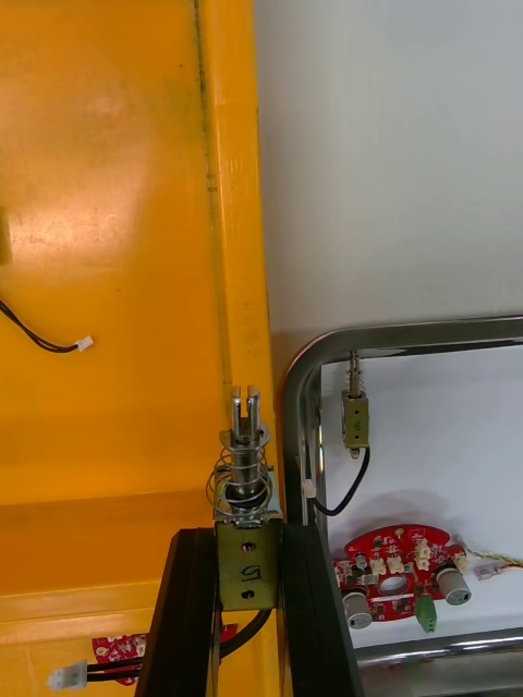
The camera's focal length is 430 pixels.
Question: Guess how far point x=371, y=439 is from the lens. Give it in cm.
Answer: approximately 25.9 centimetres

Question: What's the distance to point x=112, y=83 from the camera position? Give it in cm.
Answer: approximately 20.7 centimetres

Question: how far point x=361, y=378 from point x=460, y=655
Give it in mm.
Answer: approximately 215 millimetres

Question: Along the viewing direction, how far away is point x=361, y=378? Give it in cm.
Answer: approximately 24.7 centimetres

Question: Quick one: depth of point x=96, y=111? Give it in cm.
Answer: approximately 21.0 centimetres

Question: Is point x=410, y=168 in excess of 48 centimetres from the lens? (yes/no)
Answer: no

